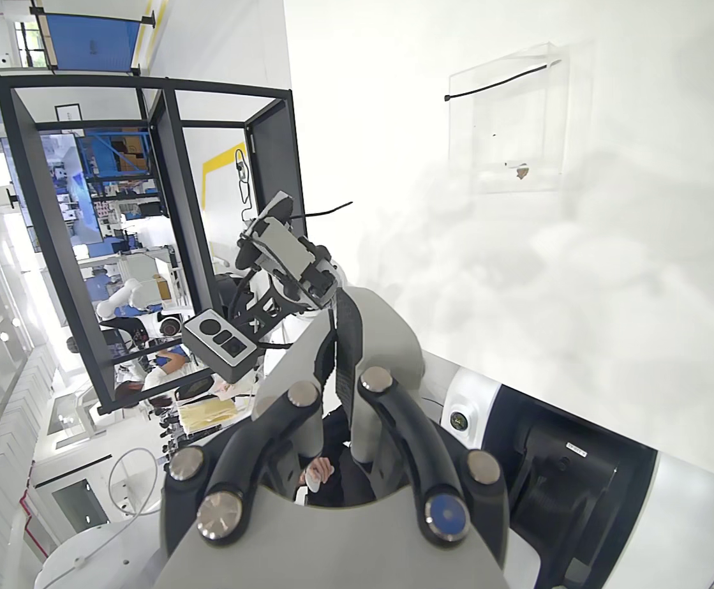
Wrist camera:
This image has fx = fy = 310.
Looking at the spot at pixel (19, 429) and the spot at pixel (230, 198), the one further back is the spot at pixel (19, 429).
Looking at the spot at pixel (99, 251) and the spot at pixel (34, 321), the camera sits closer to the spot at pixel (99, 251).
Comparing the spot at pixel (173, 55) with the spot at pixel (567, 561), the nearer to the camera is the spot at pixel (567, 561).
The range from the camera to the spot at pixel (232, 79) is one hundred eighty-eight centimetres.
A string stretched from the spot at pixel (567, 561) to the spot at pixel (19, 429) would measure five hundred nineteen centimetres.
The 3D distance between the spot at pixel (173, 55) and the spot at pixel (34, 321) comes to four hundred eight centimetres.
